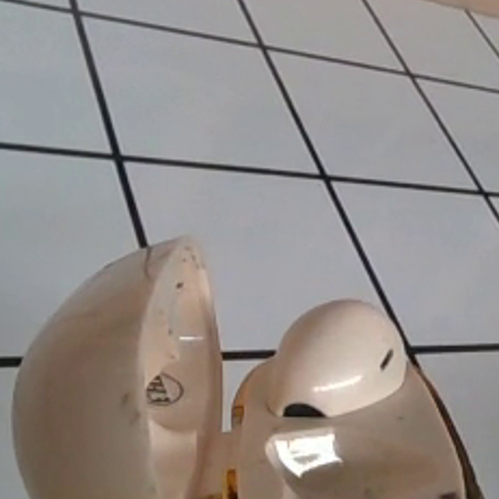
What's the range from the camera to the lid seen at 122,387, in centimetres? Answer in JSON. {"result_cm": 6.7}
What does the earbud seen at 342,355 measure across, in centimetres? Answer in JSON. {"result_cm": 1.5}
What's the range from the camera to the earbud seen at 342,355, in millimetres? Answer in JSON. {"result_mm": 89}
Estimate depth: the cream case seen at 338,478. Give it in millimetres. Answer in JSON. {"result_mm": 80}
